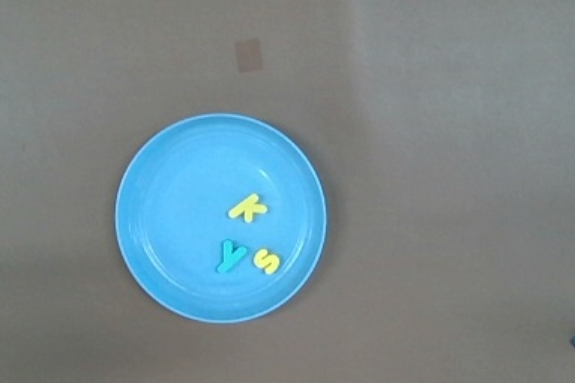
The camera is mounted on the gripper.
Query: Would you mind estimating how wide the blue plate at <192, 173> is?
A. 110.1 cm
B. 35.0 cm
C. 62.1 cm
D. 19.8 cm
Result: D
